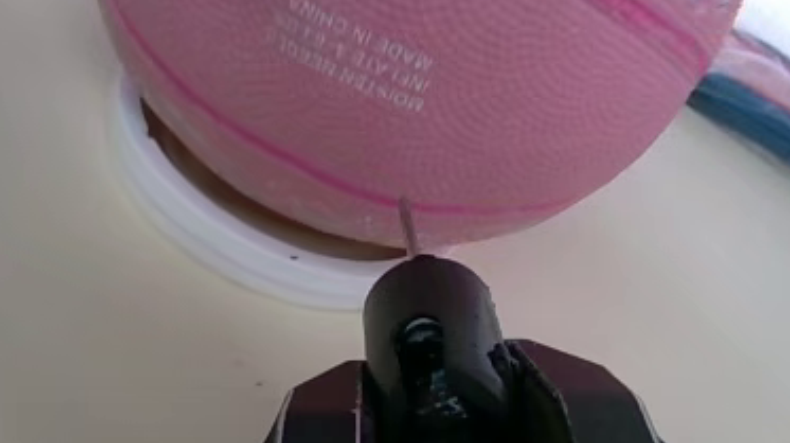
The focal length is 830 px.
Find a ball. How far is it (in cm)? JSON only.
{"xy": [452, 18], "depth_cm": 15.7}
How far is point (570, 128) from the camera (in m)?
0.182
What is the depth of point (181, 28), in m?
0.172
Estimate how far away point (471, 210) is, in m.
0.195
